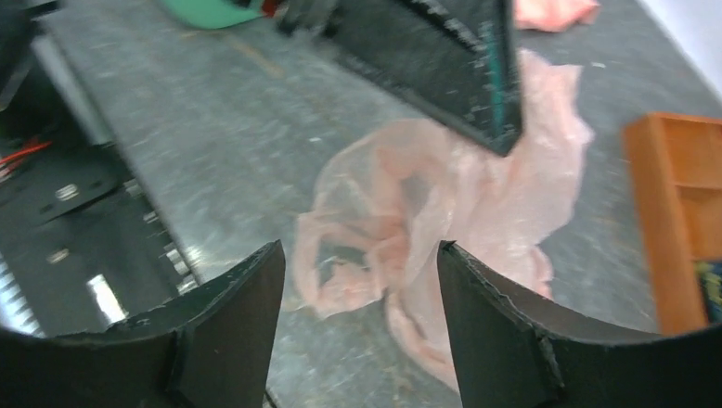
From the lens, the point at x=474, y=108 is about 121 mm away.
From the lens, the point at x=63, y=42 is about 382 mm away.
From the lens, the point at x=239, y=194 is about 378 mm away.
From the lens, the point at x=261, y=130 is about 400 mm away.
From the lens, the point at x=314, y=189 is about 395 mm away.
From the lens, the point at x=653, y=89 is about 534 mm away.
